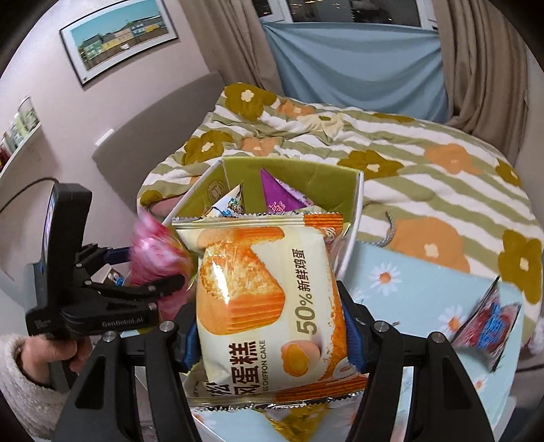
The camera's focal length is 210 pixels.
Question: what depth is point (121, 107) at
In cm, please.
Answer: Depth: 82.6 cm.

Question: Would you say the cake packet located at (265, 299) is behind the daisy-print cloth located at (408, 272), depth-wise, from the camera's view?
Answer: No

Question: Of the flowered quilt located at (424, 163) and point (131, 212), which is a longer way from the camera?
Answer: Point (131, 212) is further.

